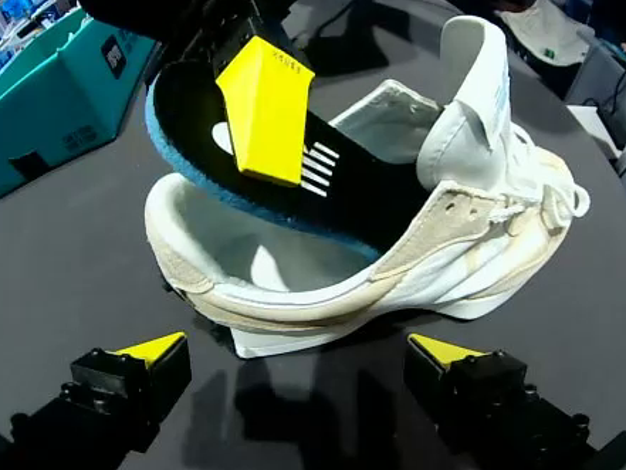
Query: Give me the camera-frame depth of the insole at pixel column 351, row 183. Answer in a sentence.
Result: Measured from the camera, the insole at pixel column 351, row 183 is 11.2 centimetres away.
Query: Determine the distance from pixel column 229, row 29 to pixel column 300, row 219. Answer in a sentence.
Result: As the crow flies, pixel column 229, row 29 to pixel column 300, row 219 is 8.0 centimetres.
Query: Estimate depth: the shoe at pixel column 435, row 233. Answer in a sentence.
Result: The camera's distance to the shoe at pixel column 435, row 233 comes out to 10.4 centimetres.
